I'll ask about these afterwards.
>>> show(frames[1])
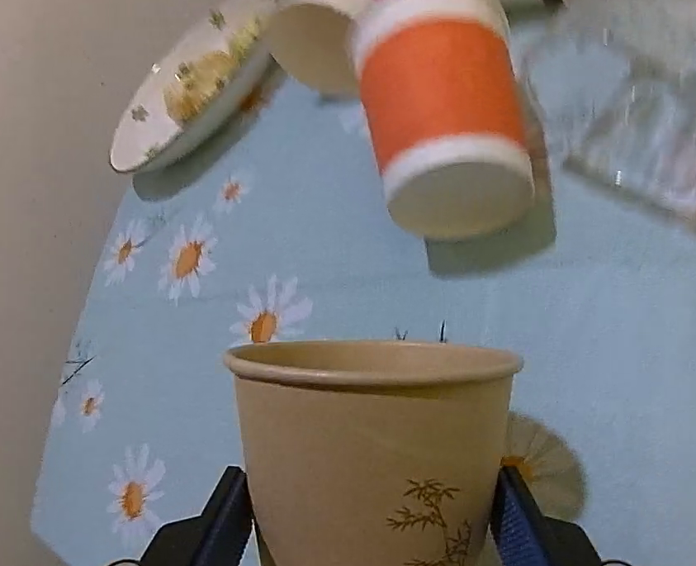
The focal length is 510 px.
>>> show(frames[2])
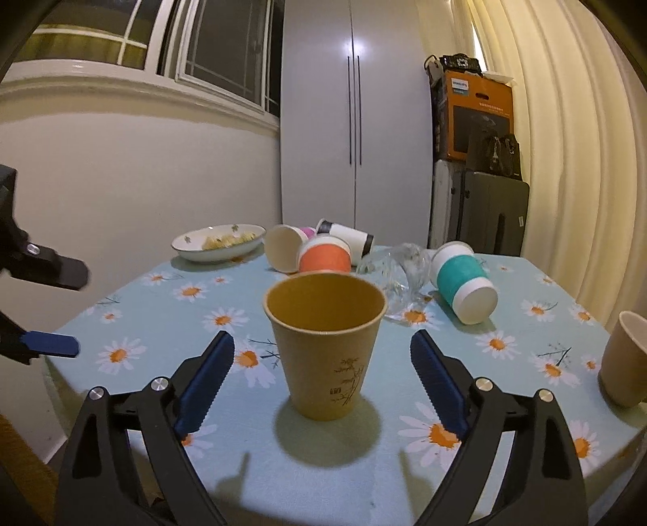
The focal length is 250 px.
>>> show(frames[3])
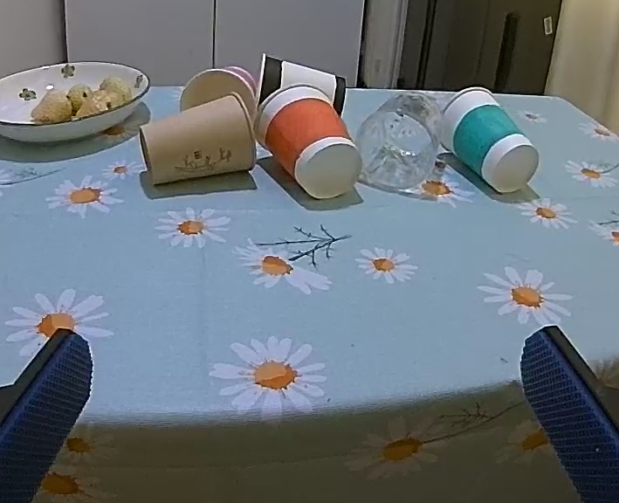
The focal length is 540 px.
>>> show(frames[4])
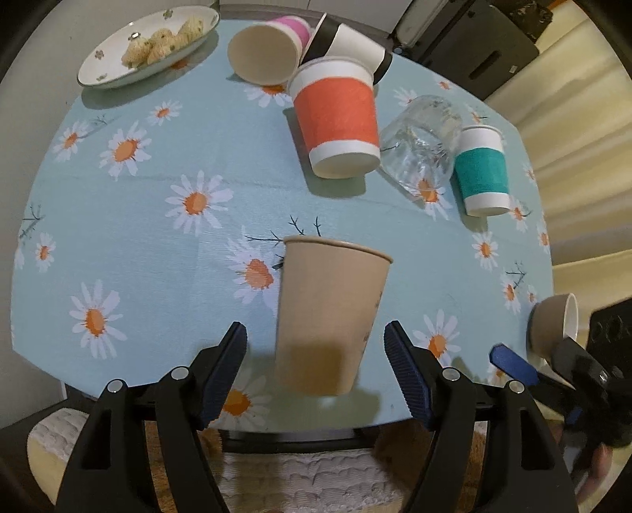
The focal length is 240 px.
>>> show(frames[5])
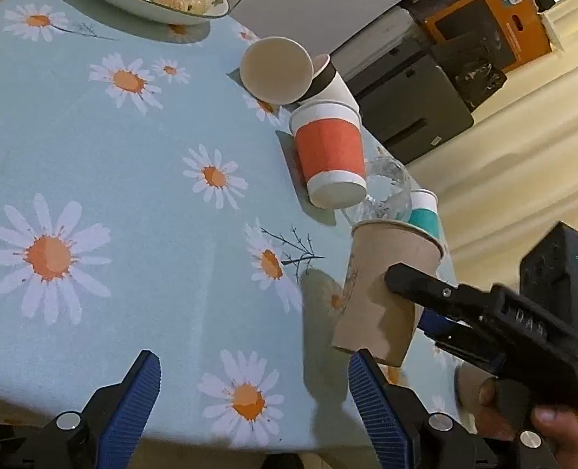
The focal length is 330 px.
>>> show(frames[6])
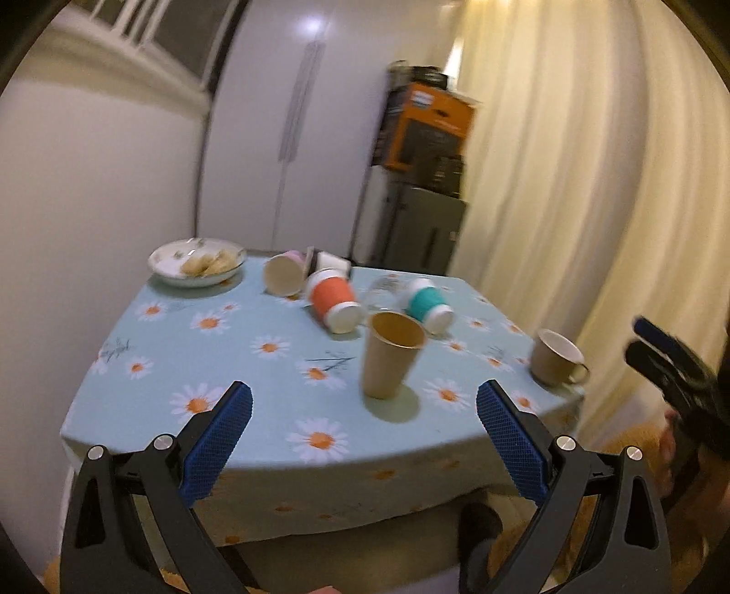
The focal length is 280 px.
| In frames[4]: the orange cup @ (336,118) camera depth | 15.3 centimetres |
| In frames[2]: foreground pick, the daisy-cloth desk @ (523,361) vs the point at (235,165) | The daisy-cloth desk @ (523,361) |
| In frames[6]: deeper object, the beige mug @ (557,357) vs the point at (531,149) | The point at (531,149) |
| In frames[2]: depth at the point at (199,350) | 21.6 centimetres |
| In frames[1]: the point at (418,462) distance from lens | 8.5 centimetres |
